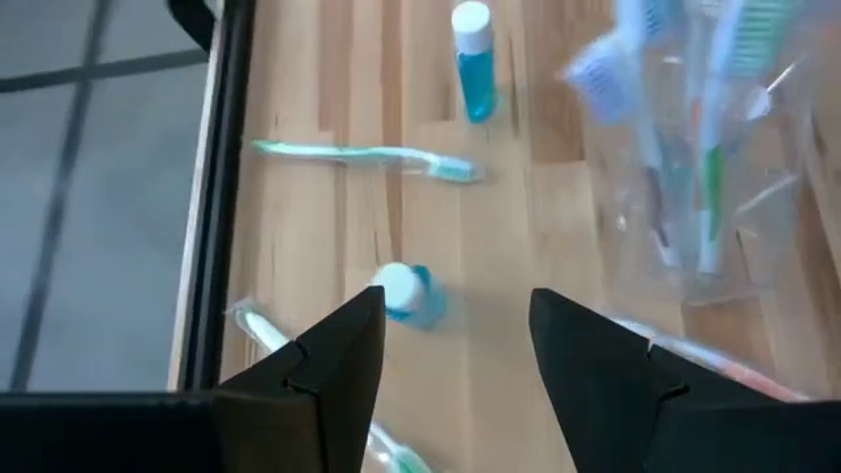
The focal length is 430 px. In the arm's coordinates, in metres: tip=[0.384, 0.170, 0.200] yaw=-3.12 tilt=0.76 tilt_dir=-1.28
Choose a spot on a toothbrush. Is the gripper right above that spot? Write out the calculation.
Toothbrush: pixel (444, 168)
Going straight down, the gripper lands at: (511, 371)
Offset right in the image ~ -0.035 m
Offset up in the image ~ 0.139 m
Image right, in the arm's axes = (cos(yaw), sin(yaw)) = (cos(-3.12), sin(-3.12)) = (-1.000, -0.022)
Image up, in the arm's axes = (-sin(yaw), cos(yaw)) = (0.022, -1.000)
Move = offset right * image right + offset up * image up = -0.035 * (-1.000, -0.022) + 0.139 * (0.022, -1.000) = (0.038, -0.138) m
New position = tip + move = (0.384, 0.170) + (0.038, -0.138) = (0.422, 0.032) m
Distance to move = sqrt(0.038**2 + (-0.138)**2) = 0.143 m
Lined up (within 0.02 m)? 0.143 >= 0.02, so no
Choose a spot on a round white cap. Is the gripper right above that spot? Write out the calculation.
Round white cap: pixel (398, 280)
Going straight down, the gripper lands at: (511, 371)
Offset right in the image ~ -0.046 m
Offset up in the image ~ 0.038 m
Image right, in the arm's axes = (cos(yaw), sin(yaw)) = (cos(-3.12), sin(-3.12)) = (-1.000, -0.022)
Image up, in the arm's axes = (-sin(yaw), cos(yaw)) = (0.022, -1.000)
Move = offset right * image right + offset up * image up = -0.046 * (-1.000, -0.022) + 0.038 * (0.022, -1.000) = (0.047, -0.037) m
New position = tip + move = (0.384, 0.170) + (0.047, -0.037) = (0.431, 0.133) m
Distance to move = sqrt(0.047**2 + (-0.037)**2) = 0.060 m
Lined up (within 0.02 m)? 0.060 >= 0.02, so no
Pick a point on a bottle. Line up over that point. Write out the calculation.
Bottle: pixel (477, 59)
Going straight down, the gripper lands at: (511, 371)
Offset right in the image ~ 0.000 m
Offset up in the image ~ 0.177 m
Image right, in the arm's axes = (cos(yaw), sin(yaw)) = (cos(-3.12), sin(-3.12)) = (-1.000, -0.022)
Image up, in the arm's axes = (-sin(yaw), cos(yaw)) = (0.022, -1.000)
Move = offset right * image right + offset up * image up = 0.000 * (-1.000, -0.022) + 0.177 * (0.022, -1.000) = (0.004, -0.177) m
New position = tip + move = (0.384, 0.170) + (0.004, -0.177) = (0.388, -0.007) m
Distance to move = sqrt(0.004**2 + (-0.177)**2) = 0.177 m
Lined up to begin with (within 0.02 m)? 0.177 >= 0.02, so no
